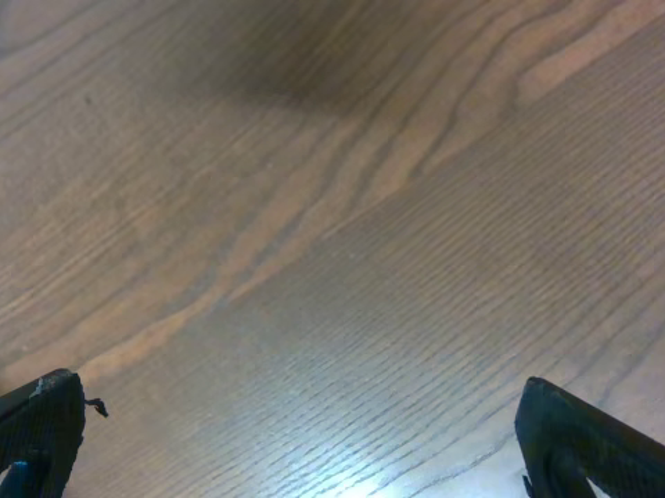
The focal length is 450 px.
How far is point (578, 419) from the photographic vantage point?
7.8 centimetres

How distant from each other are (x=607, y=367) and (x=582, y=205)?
97 millimetres

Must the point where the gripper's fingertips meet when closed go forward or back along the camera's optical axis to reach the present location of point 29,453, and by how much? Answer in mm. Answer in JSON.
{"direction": "back", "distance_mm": 19}

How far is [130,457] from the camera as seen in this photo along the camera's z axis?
0.972ft

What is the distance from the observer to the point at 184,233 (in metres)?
0.298

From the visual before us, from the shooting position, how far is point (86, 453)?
0.299m

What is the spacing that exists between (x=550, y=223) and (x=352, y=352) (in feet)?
0.472

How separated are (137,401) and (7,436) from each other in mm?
252

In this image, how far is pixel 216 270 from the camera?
295mm

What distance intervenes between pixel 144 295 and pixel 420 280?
184 millimetres

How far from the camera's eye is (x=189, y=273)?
0.974 ft

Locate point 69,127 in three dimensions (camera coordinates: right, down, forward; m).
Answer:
(-0.188, -0.087, 0.306)

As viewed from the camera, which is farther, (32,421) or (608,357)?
(608,357)

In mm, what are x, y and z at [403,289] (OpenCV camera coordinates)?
(44, 26, 287)

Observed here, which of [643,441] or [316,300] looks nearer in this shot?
[643,441]

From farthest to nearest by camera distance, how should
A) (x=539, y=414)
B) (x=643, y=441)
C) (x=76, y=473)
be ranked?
(x=76, y=473) → (x=539, y=414) → (x=643, y=441)

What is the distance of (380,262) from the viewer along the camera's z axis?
0.288 meters

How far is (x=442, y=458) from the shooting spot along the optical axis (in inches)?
11.12

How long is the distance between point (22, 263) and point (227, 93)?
0.192 m

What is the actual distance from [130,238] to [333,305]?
0.481 feet

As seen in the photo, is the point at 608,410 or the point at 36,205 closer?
the point at 608,410

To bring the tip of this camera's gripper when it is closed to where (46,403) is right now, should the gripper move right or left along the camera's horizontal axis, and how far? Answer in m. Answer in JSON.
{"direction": "left", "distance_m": 0.046}

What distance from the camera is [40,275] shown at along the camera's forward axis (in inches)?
11.99

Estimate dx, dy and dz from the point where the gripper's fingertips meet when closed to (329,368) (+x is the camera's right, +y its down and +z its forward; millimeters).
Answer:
(6, 42, 194)

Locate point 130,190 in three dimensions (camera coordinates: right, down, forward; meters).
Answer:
(-0.140, -0.041, 0.301)

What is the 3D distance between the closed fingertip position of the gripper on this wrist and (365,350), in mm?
197

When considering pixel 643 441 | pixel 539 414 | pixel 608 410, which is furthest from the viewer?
pixel 608 410
